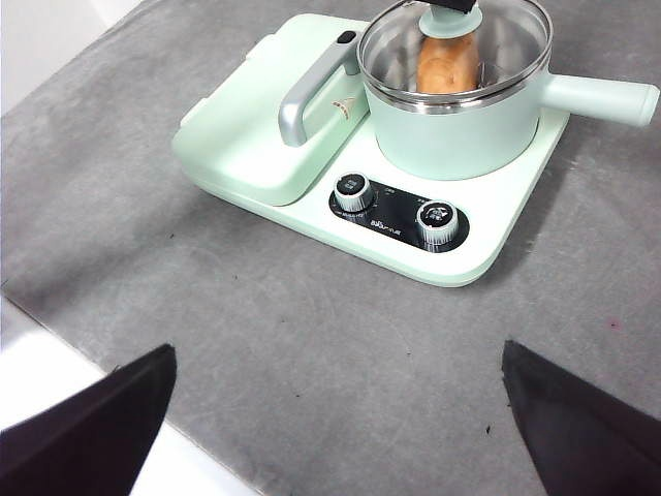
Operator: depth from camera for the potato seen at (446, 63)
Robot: 386 millimeters
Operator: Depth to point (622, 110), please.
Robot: 349 millimeters
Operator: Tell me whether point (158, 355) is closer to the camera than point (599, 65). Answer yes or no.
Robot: yes
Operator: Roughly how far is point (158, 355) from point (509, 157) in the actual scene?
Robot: 368 millimeters
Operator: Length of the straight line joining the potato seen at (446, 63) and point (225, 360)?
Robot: 324 millimeters
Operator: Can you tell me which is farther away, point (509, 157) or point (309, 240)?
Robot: point (309, 240)
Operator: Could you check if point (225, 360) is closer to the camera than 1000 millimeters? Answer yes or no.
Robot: yes
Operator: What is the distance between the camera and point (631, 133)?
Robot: 470 millimeters
